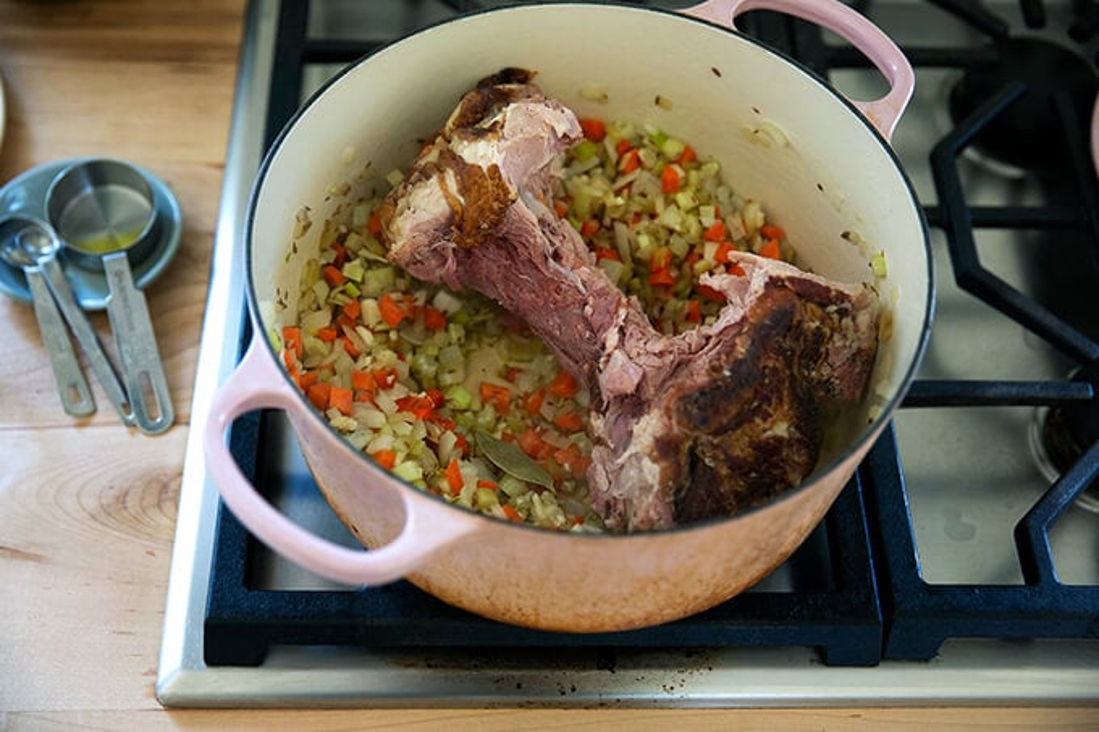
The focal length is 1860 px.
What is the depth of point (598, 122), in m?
0.906
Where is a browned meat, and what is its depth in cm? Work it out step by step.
Position in the image: (634, 370)
Edges: (421, 157), (813, 462)
Size in the image = sqrt((813 - 421)**2 + (462 - 157)**2) = 497 px
Actual size ~ 21.5 cm
Depth = focal length * actual size / size in the image = 1860 * 21.5 / 497 = 80.5 cm
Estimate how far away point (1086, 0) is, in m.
0.985
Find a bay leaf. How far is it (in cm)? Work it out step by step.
Position in the image: (513, 459)
Edges: (475, 437), (551, 485)
Size in the image = sqrt((551 - 475)**2 + (485 - 437)**2) = 90 px
Actual size ~ 4.0 cm
Depth = focal length * actual size / size in the image = 1860 * 4.0 / 90 = 82.7 cm
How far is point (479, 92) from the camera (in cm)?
84.4
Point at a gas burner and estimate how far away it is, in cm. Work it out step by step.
Position in the image: (1070, 435)
Edges: (1075, 372), (1077, 501)
Size in the image = sqrt((1077 - 1075)**2 + (501 - 372)**2) = 129 px
Actual size ~ 6.0 cm
Depth = focal length * actual size / size in the image = 1860 * 6.0 / 129 = 86.5 cm
